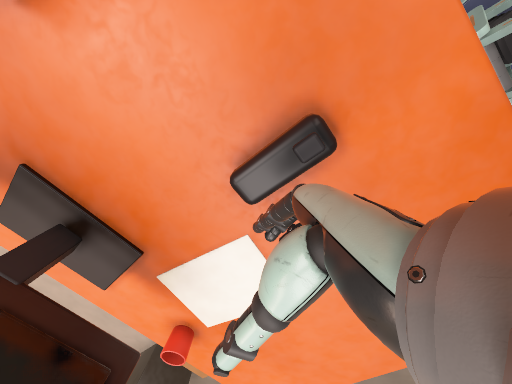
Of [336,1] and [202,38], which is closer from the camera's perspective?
[336,1]

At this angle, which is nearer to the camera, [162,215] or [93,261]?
[162,215]

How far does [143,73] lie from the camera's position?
314mm

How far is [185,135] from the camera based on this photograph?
1.144 feet

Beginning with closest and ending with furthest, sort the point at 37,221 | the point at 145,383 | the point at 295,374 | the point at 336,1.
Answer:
the point at 336,1 < the point at 37,221 < the point at 295,374 < the point at 145,383

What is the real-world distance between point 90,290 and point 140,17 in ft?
2.19

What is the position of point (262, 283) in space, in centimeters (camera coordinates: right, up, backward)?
(0.3, -4.6, -9.8)

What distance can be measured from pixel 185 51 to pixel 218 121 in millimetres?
108

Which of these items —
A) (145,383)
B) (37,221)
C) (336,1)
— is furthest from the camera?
(145,383)

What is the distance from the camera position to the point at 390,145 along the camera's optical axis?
1.058 feet

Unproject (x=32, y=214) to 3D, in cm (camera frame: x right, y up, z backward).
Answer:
(-50.4, -5.1, -44.4)

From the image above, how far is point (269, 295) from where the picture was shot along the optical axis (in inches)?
3.68

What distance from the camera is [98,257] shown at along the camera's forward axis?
48.1cm

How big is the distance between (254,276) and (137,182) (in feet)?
1.08

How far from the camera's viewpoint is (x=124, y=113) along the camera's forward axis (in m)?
0.34

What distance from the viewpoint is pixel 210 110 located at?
0.33 m

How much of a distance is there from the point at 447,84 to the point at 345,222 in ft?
1.17

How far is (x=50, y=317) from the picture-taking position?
0.35 meters

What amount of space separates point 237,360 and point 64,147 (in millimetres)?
484

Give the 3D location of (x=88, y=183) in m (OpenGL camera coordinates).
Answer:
(-0.348, 0.018, -0.410)

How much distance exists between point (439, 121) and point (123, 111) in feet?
1.68

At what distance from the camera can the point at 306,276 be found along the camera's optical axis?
0.08 m

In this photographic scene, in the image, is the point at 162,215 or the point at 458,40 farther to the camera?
the point at 162,215
